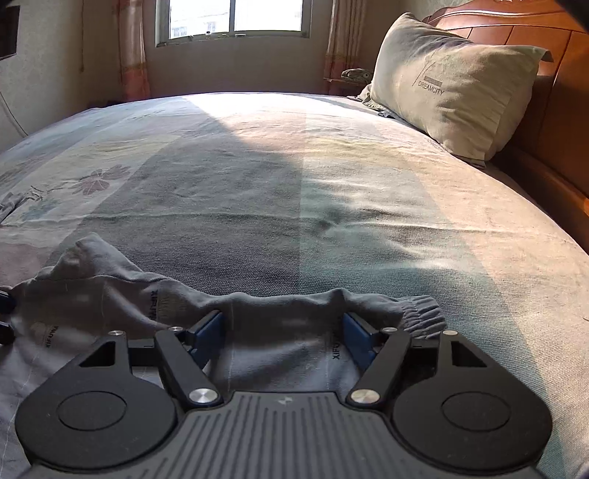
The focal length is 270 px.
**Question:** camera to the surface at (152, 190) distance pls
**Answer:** 11.6 inches

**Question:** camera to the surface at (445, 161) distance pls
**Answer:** 17.2 inches

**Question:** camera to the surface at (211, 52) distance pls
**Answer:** 74.1 inches

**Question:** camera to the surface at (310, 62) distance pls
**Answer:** 75.4 inches

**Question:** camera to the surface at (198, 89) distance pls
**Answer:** 81.3 inches

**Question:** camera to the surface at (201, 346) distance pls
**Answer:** 4.0 inches

